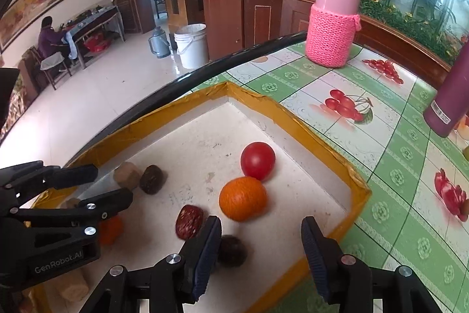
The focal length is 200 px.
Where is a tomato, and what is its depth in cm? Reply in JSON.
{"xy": [258, 160], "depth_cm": 15.6}
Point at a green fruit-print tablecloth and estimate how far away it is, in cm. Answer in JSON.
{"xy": [392, 180], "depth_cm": 18.1}
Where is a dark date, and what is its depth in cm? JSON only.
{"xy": [232, 252], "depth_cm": 13.2}
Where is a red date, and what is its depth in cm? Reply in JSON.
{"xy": [189, 222], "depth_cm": 13.8}
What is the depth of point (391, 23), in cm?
63.9
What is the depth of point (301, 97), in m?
0.242
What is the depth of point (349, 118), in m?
0.227
